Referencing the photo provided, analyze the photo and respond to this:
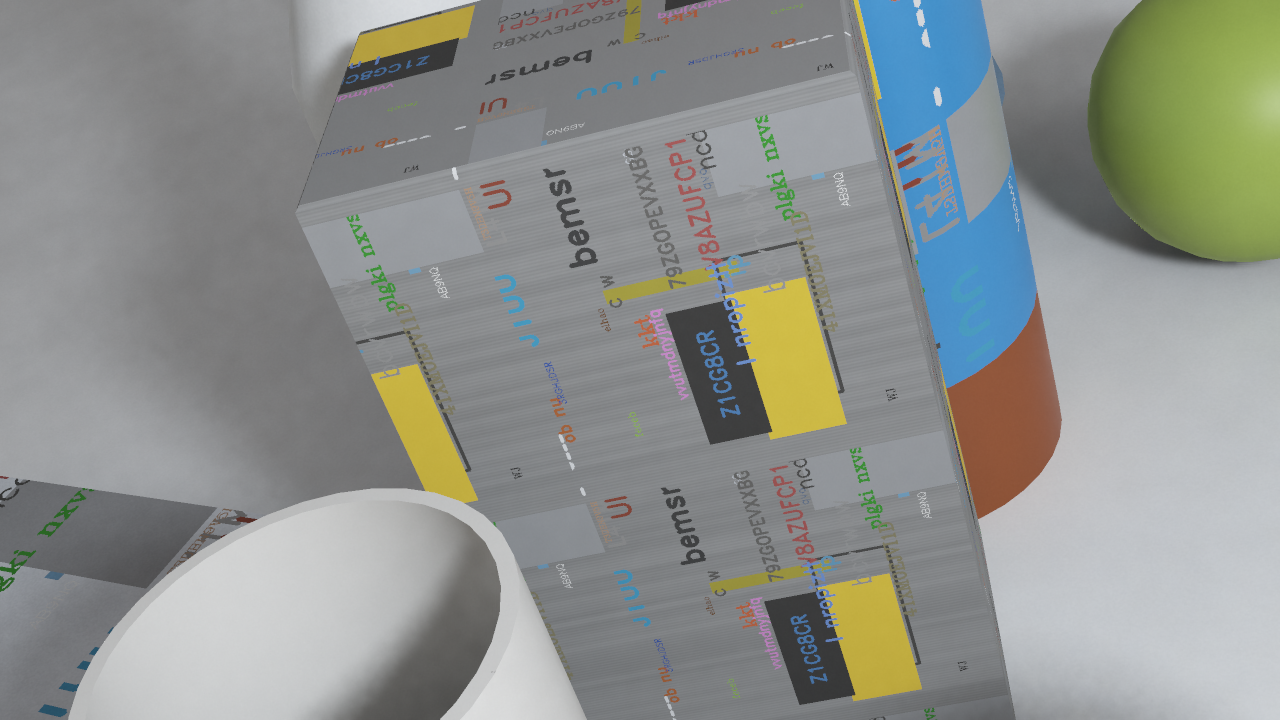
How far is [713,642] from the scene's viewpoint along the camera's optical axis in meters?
0.348

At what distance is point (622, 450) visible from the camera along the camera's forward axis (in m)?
0.320

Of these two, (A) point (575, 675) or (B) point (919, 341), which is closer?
(B) point (919, 341)

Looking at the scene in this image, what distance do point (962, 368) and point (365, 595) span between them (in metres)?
0.150

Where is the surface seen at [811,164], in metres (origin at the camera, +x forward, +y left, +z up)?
(0.285, -0.027, 0.031)

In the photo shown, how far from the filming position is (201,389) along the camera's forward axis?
57.1 cm

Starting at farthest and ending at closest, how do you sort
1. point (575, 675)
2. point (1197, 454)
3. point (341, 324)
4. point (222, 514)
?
1. point (341, 324)
2. point (222, 514)
3. point (1197, 454)
4. point (575, 675)

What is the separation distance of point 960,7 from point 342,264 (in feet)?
0.468

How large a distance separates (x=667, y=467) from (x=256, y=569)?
0.244 ft

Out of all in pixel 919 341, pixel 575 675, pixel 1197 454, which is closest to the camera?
pixel 919 341

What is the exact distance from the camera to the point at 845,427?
1.036ft

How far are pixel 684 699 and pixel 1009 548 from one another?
0.314ft

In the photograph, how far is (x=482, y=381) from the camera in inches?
12.29

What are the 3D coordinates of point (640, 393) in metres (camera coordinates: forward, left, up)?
(0.313, 0.000, -0.006)

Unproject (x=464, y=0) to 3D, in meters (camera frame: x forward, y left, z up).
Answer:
(0.362, 0.036, 0.073)

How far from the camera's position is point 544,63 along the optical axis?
0.310 meters

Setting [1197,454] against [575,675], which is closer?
[575,675]

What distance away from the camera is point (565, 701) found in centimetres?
28.4

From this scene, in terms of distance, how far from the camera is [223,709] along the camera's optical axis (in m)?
0.313

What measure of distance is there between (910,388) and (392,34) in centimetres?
11.9

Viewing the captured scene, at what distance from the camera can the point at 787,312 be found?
302mm

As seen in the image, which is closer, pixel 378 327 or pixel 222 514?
pixel 378 327

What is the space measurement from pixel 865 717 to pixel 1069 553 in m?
0.074
